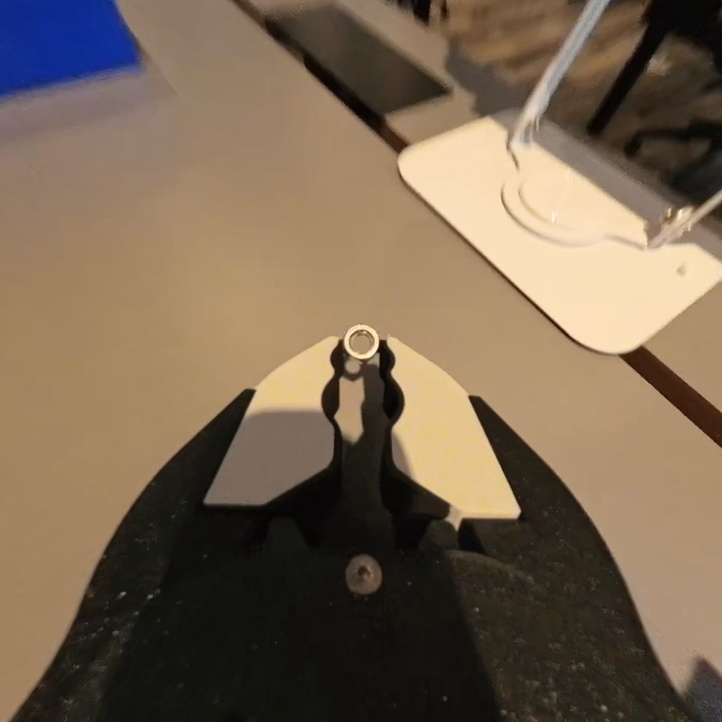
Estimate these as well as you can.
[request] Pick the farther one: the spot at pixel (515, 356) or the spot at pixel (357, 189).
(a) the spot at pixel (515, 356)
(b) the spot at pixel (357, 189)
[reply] (b) the spot at pixel (357, 189)
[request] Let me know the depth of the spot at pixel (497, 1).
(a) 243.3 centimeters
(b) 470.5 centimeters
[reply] (a) 243.3 centimeters
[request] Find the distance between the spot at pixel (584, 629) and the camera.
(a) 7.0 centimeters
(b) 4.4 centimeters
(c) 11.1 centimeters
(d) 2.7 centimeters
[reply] (b) 4.4 centimeters
